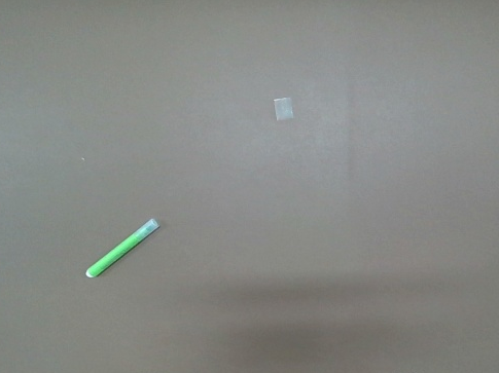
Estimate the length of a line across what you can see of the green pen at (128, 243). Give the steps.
Physical size ≈ 13.3 cm
Endpoints: (87, 276), (156, 222)
Apparent size = sqrt((156 - 87)^2 + (276 - 222)^2) = 88 px
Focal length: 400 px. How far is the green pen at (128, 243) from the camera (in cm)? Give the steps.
Depth = focal length * physical size / apparent size = 400 * 13.3 / 88 = 60.5 cm
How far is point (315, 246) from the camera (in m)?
0.58
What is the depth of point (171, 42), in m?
0.56
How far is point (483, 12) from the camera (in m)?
0.54
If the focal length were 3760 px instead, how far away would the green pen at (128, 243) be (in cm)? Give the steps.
Depth = focal length * physical size / apparent size = 3760 * 13.3 / 88 = 568.3 cm
